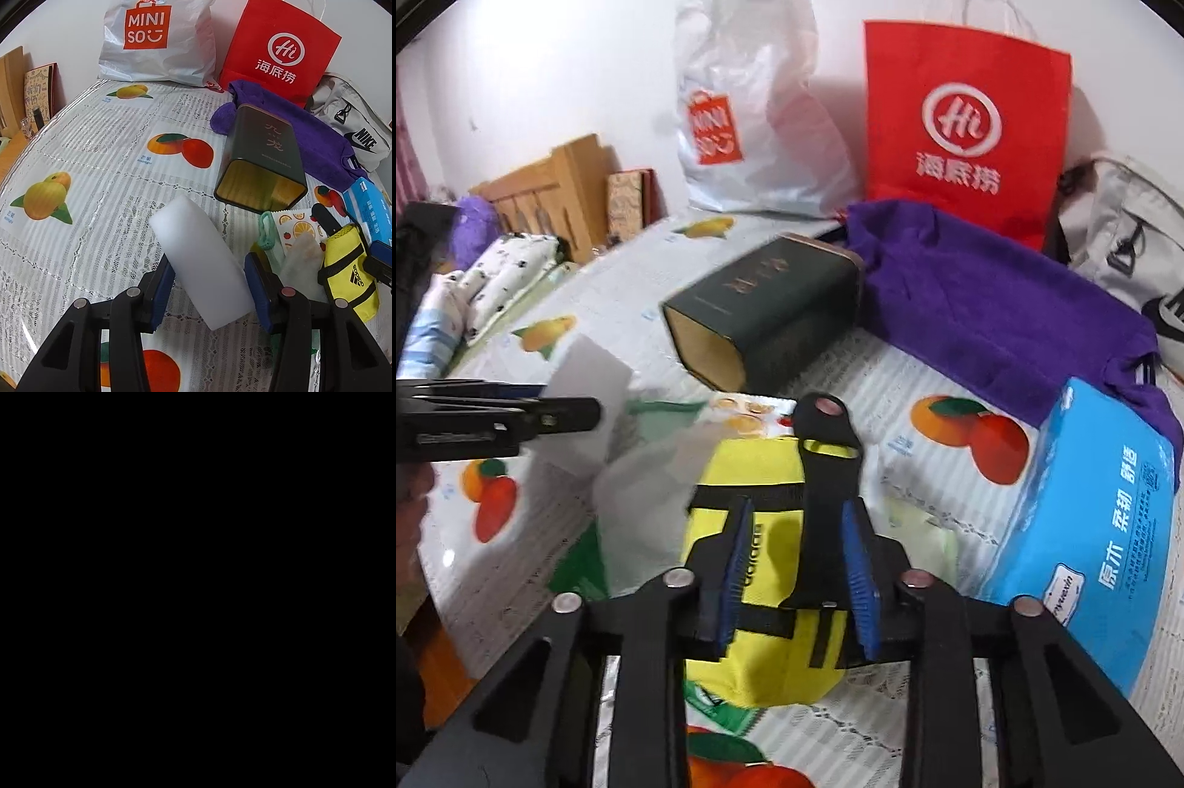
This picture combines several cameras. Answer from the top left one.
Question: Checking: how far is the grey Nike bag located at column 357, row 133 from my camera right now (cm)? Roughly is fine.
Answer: Roughly 33 cm.

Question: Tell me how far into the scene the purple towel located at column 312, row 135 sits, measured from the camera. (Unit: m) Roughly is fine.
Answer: The purple towel located at column 312, row 135 sits about 0.35 m away.

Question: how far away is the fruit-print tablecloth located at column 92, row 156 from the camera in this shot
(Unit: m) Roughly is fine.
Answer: Its depth is about 0.19 m.

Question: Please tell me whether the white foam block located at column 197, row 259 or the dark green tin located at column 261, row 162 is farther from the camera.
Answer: Looks like the dark green tin.

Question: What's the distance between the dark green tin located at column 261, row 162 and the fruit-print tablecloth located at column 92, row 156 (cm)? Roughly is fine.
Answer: It comes to 18 cm.

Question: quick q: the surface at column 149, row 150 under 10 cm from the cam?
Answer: Nope

